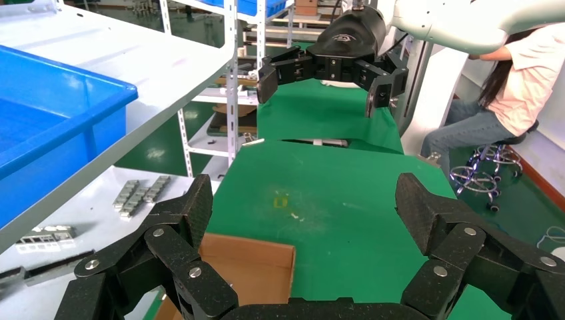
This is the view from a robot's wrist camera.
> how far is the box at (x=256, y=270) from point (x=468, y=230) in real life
approximately 47.7 cm
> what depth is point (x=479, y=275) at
approximately 10.0 cm
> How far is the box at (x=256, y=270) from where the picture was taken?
approximately 53.5 cm
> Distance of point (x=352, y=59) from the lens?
approximately 30.7 cm
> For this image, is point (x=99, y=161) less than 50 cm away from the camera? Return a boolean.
true
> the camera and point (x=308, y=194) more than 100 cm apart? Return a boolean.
false
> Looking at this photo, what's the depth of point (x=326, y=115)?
approximately 140.2 cm
